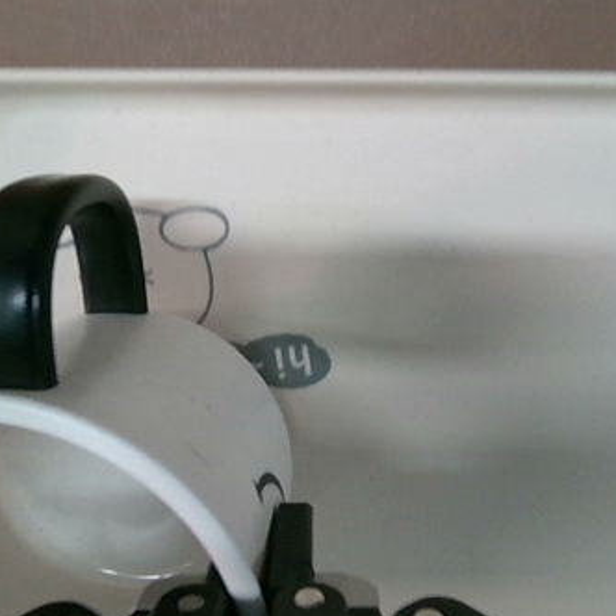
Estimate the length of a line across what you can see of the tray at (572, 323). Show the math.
Real size ≈ 15.7 cm
Opposite edges: (394, 609), (397, 73)
Size in pixels = √((397 - 394)² + (609 - 73)²) = 536 px
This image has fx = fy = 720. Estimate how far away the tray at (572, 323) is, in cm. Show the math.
Depth = focal length · real size / size in pixels = 720 · 15.7 / 536 = 21.1 cm
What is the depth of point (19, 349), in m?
0.12
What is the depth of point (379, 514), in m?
0.21
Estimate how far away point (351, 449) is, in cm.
20.9
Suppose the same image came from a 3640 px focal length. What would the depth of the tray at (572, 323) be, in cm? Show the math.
Depth = focal length · real size / size in pixels = 3640 · 15.7 / 536 = 106.6 cm
